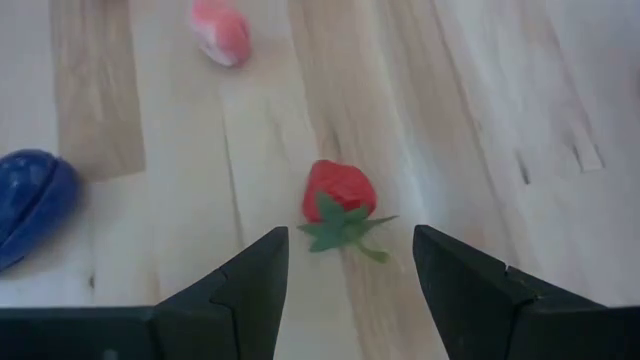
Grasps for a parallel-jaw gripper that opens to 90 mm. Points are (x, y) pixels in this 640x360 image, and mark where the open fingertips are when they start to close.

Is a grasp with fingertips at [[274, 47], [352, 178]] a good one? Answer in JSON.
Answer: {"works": false, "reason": "finger_hits_object"}

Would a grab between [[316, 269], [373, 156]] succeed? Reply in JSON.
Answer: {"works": true}

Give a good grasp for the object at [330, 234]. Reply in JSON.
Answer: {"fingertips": [[280, 209], [395, 201]]}

